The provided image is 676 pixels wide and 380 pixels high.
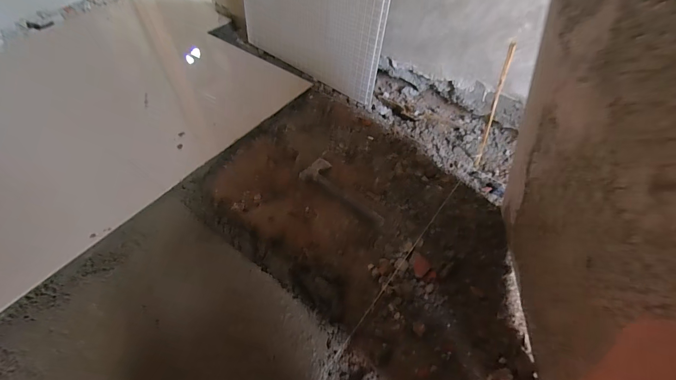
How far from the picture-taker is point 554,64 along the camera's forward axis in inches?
18.67

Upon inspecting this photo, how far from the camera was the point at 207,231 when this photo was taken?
779 millimetres

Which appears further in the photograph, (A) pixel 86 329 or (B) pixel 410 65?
(B) pixel 410 65

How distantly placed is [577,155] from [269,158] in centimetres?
75.3

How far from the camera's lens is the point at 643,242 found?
0.949 ft

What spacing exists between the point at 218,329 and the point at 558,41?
77.6 cm

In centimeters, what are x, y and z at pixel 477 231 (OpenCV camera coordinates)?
(34.8, 10.4, 80.5)

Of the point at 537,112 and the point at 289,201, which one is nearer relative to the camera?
the point at 537,112

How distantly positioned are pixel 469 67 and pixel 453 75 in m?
0.05

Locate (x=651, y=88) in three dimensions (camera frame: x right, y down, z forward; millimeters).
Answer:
(270, -88, 277)

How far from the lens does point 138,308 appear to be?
0.68 meters

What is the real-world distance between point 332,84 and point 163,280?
82.1 cm

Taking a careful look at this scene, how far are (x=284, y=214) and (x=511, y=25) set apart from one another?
0.72 m

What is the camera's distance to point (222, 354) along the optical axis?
0.64 metres

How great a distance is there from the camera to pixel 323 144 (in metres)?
0.99

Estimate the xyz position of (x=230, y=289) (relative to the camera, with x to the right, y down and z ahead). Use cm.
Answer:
(-23.5, 21.9, 70.9)

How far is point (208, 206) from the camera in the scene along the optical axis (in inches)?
32.94

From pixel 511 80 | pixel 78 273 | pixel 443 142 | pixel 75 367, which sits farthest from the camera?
pixel 443 142

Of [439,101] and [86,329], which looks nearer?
[86,329]

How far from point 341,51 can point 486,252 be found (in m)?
0.75

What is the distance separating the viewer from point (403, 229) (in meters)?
0.80

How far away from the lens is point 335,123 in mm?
1039

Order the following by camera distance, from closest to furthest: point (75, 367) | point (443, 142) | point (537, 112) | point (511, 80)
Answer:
1. point (537, 112)
2. point (75, 367)
3. point (511, 80)
4. point (443, 142)
